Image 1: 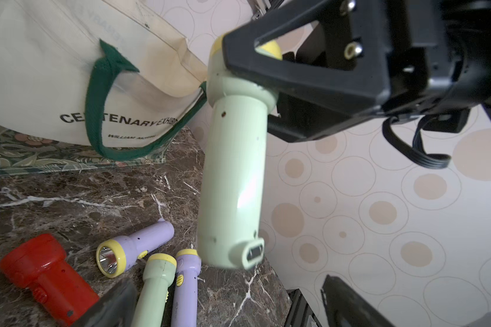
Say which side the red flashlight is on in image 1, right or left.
left
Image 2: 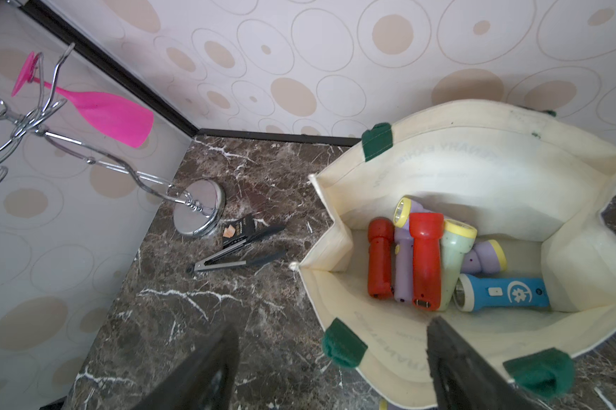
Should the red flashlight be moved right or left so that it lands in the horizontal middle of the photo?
left
